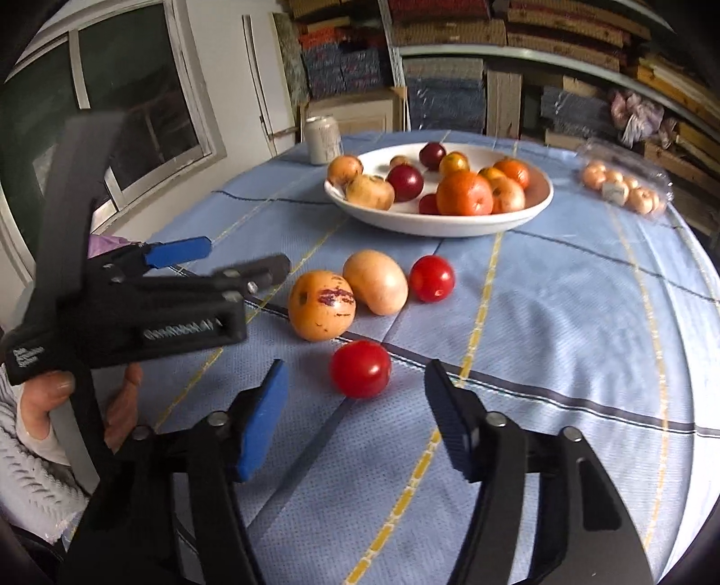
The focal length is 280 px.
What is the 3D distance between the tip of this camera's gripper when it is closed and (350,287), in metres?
0.06

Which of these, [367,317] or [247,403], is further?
[367,317]

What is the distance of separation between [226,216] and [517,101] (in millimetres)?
1312

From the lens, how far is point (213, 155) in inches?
46.79

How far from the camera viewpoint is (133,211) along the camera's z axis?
2.903 ft

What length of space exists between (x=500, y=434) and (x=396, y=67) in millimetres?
1534

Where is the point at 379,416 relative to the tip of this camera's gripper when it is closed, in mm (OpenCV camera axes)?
(11, 27, 7)

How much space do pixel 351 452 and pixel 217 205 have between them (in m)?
0.43

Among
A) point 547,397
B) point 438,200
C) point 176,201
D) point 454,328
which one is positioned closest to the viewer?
point 547,397

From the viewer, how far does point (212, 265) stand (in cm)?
27.8

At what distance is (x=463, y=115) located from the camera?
1055 millimetres

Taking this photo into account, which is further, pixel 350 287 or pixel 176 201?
pixel 176 201

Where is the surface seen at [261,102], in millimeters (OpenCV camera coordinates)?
(-529, -1090, 1208)

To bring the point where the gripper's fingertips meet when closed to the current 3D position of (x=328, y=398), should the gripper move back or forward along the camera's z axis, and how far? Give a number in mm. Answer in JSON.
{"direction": "forward", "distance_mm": 19}

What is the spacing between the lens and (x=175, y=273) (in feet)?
0.94

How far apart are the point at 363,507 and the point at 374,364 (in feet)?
0.24

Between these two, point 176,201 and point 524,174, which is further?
point 176,201

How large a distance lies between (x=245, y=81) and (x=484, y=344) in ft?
5.41

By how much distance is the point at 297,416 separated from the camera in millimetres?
142

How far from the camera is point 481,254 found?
8.42 inches

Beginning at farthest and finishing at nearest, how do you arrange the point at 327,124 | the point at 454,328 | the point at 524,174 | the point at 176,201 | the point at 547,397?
the point at 176,201
the point at 327,124
the point at 524,174
the point at 454,328
the point at 547,397

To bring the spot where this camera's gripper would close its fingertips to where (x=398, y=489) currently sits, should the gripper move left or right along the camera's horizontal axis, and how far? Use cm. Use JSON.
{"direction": "right", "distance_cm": 1.9}

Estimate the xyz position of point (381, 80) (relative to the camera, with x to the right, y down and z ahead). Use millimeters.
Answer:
(138, -1159, 1147)

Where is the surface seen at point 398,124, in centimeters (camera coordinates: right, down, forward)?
(21.0, -84.4, 116.0)

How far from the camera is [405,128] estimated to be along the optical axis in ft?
3.85

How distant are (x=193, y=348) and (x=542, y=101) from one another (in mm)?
1425

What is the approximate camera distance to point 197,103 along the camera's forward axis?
99.1 cm
